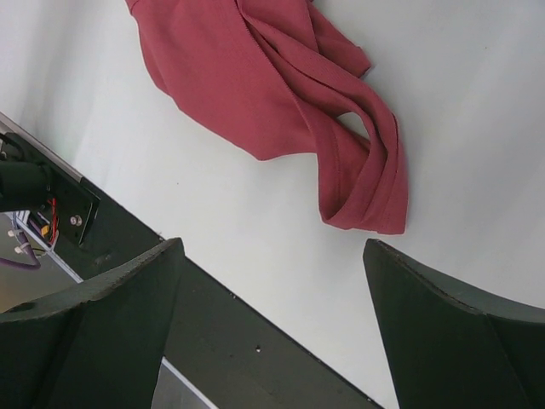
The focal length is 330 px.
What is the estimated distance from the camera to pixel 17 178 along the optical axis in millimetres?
392

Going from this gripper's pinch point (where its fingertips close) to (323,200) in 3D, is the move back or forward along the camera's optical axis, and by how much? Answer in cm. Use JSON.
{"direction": "forward", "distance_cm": 12.6}

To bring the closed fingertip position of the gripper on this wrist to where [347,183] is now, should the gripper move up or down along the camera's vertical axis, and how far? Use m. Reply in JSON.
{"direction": "up", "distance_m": 0.035}

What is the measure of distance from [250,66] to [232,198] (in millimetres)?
126

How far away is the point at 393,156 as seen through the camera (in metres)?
0.24

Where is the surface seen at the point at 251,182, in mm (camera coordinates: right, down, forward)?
(-24, -23, 321)

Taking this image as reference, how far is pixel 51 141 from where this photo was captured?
44.2 centimetres

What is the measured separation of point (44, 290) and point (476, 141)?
551 millimetres

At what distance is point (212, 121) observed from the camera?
0.30 m

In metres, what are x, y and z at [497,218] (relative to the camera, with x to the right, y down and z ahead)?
(0.161, 0.009, 0.240)

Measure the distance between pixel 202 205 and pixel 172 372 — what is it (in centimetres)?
19.9

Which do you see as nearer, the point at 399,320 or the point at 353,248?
the point at 399,320

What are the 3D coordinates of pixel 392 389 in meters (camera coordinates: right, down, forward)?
(0.099, 0.157, 0.282)

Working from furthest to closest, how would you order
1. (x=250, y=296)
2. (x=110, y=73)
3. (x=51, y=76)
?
(x=51, y=76) → (x=110, y=73) → (x=250, y=296)

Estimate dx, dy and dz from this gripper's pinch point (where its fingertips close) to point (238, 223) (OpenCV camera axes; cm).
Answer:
(-3.6, 0.0, 18.1)

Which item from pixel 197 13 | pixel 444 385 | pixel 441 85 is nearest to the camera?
pixel 444 385

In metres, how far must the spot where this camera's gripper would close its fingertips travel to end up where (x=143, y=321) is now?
0.06

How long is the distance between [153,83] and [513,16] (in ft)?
1.07

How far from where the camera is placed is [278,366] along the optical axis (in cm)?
32.4

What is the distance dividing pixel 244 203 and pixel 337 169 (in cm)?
10.2

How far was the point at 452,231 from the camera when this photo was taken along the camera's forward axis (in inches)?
9.96

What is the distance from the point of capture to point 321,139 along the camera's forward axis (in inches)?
10.26

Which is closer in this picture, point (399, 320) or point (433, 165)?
point (399, 320)

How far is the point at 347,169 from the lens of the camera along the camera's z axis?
0.877ft

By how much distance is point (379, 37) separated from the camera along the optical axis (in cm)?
26.4
